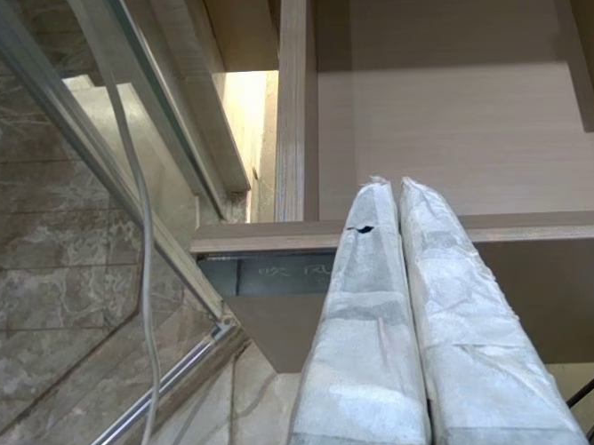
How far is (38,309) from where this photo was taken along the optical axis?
0.63 m

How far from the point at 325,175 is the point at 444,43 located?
0.562ft

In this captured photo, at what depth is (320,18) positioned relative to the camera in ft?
1.71

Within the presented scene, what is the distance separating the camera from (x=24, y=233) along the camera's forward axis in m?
0.68

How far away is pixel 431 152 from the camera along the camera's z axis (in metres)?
0.45

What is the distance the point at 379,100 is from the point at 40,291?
42.0 centimetres

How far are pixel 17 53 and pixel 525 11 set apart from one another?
1.395 feet

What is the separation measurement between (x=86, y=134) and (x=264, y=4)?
0.23 meters

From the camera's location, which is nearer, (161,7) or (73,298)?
(161,7)

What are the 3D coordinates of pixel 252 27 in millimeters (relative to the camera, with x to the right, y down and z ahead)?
(-39, -172, 516)

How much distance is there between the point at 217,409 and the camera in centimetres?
59.2

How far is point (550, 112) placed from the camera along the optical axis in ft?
1.49

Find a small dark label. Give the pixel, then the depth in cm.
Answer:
(277,274), 24.1 cm

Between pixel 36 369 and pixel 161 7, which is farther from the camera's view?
pixel 36 369

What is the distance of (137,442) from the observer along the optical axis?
1.835 ft

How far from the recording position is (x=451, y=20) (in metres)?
0.51

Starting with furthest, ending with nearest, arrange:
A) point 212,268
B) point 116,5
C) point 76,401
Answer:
point 76,401, point 116,5, point 212,268

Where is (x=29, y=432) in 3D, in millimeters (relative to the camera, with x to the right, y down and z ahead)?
(-255, 202, 568)
